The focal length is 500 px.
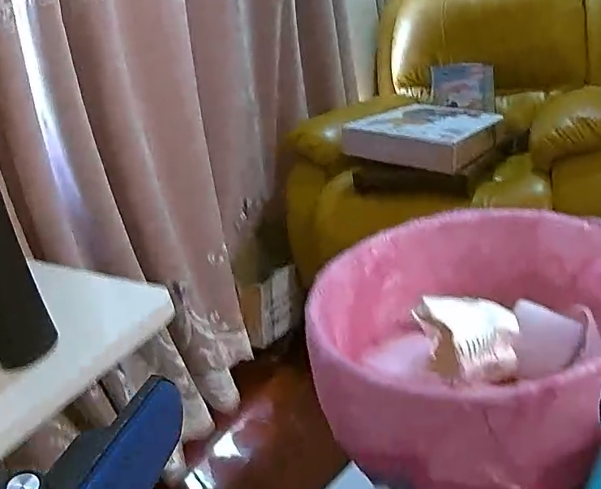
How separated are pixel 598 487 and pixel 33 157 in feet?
2.896

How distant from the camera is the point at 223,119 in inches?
51.36

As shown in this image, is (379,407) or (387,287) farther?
(387,287)

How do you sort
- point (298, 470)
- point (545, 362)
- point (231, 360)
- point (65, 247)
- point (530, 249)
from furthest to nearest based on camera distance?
point (231, 360)
point (298, 470)
point (65, 247)
point (530, 249)
point (545, 362)

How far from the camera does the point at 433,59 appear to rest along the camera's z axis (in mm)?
1579

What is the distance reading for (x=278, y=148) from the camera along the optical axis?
4.983ft

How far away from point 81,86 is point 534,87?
1.304 metres

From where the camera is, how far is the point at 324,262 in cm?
130.7

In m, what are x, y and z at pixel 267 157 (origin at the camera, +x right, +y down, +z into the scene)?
(-0.104, -0.258, 1.490)

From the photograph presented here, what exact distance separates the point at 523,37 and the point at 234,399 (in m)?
1.373

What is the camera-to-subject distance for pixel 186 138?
115.1 cm

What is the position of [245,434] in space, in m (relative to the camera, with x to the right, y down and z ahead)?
(-0.156, 0.487, 1.231)

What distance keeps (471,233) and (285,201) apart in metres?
1.127

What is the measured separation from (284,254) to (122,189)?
71.3 cm

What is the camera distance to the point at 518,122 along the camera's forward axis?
4.358ft

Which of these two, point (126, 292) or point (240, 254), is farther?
point (240, 254)

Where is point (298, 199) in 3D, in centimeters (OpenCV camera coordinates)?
(-0.5, -12.2, 136.5)

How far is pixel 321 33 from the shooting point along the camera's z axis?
1.539 m

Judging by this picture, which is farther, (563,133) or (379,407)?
(563,133)

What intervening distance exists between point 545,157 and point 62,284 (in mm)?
973

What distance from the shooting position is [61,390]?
0.358 meters

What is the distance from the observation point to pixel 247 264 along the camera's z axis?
4.774 ft

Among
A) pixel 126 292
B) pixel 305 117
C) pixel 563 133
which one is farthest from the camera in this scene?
pixel 305 117
